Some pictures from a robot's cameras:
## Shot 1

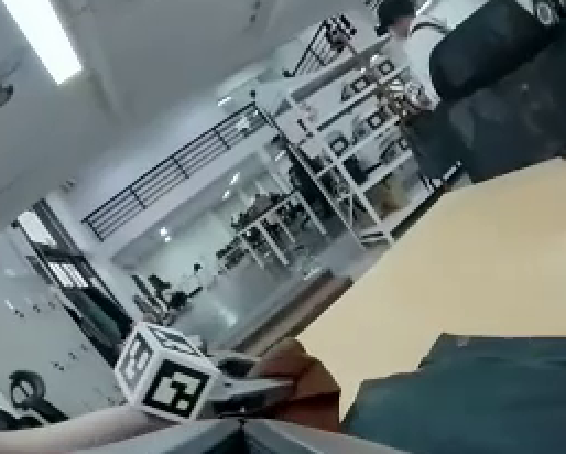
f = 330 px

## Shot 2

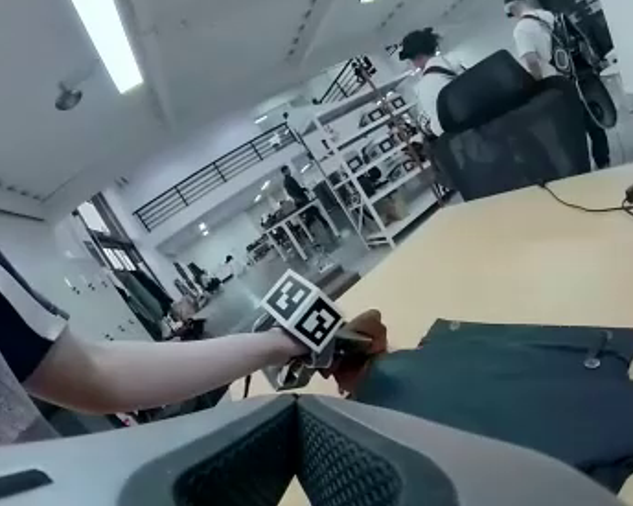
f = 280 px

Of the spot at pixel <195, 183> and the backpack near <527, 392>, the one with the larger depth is the spot at pixel <195, 183>.
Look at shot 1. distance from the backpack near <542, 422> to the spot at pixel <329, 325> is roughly 55 cm
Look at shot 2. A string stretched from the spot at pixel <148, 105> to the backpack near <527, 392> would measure 350 cm.
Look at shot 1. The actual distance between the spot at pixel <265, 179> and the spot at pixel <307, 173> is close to 51 cm.
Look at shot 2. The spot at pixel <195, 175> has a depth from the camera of 366 cm.
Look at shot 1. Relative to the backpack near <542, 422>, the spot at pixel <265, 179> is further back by 381 cm.
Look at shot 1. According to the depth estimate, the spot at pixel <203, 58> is 352 cm from the camera.
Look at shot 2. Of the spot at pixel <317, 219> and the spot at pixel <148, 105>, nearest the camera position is the spot at pixel <148, 105>.
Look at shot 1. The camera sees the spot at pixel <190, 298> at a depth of 373 cm.
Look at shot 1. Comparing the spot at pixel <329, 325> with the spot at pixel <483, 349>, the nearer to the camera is the spot at pixel <483, 349>.
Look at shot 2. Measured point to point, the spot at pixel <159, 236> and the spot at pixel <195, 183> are 92 cm apart.
